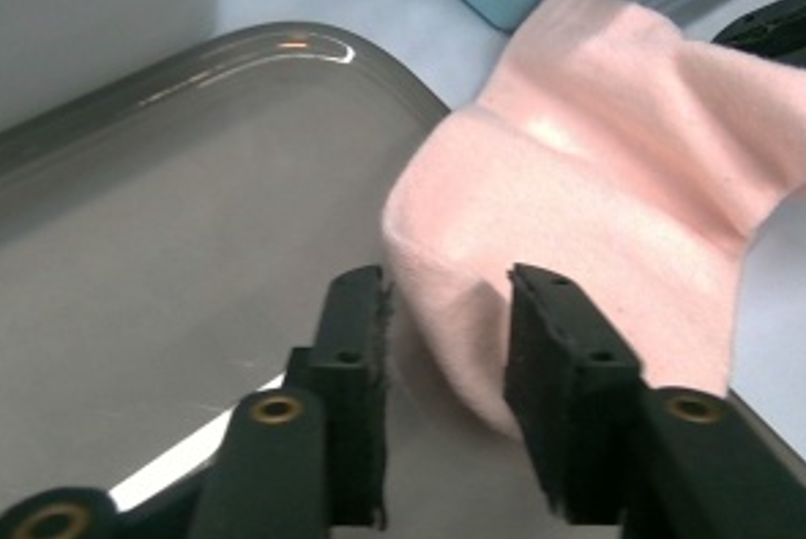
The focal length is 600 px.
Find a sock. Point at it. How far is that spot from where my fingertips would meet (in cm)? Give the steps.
Where the fingertips would meet: at (436, 321), depth ≈ 11.4 cm
Sock: at (627, 160), depth ≈ 13.4 cm
Ahead = object depth - fingertip depth = 13.4 - 11.4 = 2.0 cm
Right of the fingertips ≈ 4.5 cm
Down from the fingertips ≈ -3.5 cm
Total distance = √(ahead² + right² + down²) = √(2.0² + 4.5² + (-3.5)²) = 6.0 cm
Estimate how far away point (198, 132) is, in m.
0.145
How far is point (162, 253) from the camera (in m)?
0.130
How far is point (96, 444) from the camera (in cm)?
11.1
